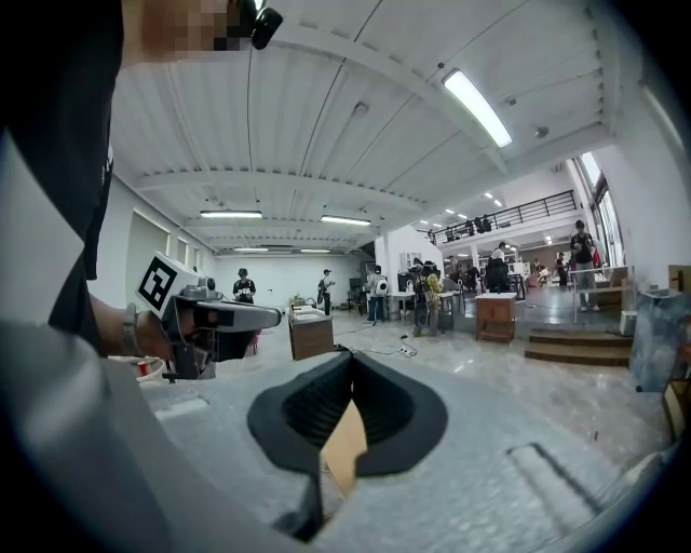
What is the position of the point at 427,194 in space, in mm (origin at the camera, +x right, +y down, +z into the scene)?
(1672, -1661, 3175)

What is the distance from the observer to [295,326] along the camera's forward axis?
1766 mm

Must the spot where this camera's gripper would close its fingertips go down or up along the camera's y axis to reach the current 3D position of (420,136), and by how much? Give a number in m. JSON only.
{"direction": "up", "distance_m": 1.775}

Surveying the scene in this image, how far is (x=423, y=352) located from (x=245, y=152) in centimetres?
389.2

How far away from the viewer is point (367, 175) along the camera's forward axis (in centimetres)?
250.4

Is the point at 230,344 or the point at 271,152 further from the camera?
the point at 271,152

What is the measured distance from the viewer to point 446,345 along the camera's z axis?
7.997 feet

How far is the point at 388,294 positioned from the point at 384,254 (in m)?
1.35

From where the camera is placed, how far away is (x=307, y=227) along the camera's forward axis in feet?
14.15

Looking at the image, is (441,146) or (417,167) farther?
(417,167)

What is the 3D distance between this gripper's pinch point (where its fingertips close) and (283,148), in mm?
2478

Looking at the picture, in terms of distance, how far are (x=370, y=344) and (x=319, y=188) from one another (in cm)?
291.5

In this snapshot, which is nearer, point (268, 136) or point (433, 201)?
point (268, 136)

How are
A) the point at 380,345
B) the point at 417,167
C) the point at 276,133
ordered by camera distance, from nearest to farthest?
1. the point at 276,133
2. the point at 417,167
3. the point at 380,345

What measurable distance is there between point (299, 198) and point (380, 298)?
3.22 m

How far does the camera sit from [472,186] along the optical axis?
97.30 inches

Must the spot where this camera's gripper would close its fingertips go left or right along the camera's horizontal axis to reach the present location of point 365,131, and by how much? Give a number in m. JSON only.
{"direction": "right", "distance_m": 0.191}

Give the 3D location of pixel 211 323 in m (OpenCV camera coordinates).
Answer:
(-0.156, 0.058, 0.146)

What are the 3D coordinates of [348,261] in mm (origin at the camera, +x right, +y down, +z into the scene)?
(-67, -368, 6278)

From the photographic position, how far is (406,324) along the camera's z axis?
3930 mm

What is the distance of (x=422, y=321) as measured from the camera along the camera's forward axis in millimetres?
3067

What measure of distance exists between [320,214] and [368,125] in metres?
2.56

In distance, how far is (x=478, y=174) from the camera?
2.27 metres

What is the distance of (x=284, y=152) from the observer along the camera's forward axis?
1821mm

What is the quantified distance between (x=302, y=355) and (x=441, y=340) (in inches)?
95.20

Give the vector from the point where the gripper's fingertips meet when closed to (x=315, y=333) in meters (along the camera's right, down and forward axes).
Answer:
(-0.399, 0.683, 1.749)

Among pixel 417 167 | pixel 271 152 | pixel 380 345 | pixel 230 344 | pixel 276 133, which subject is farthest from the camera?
pixel 380 345
